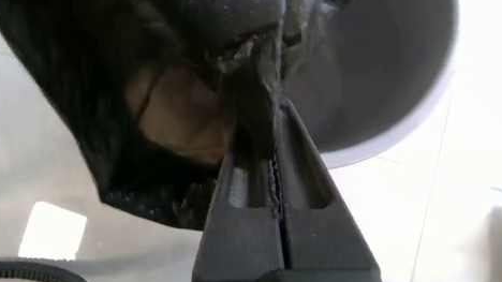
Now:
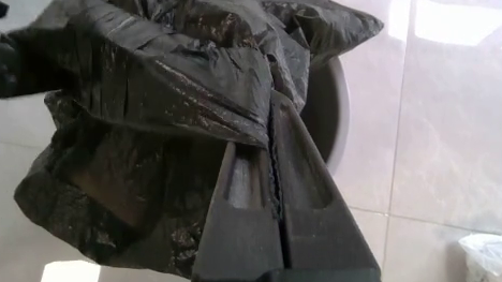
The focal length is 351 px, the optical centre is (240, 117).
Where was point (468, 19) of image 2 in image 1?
out of view
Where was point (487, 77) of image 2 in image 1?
out of view
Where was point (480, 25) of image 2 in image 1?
out of view
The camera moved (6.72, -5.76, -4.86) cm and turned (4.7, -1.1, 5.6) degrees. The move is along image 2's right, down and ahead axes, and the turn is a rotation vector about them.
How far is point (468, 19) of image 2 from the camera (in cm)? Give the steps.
Same point in image 1: out of view, so can't triangulate
Depth by eye ≈ 58.6 cm
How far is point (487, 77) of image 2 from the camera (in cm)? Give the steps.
Same point in image 1: out of view, so can't triangulate
Depth by eye ≈ 56.0 cm
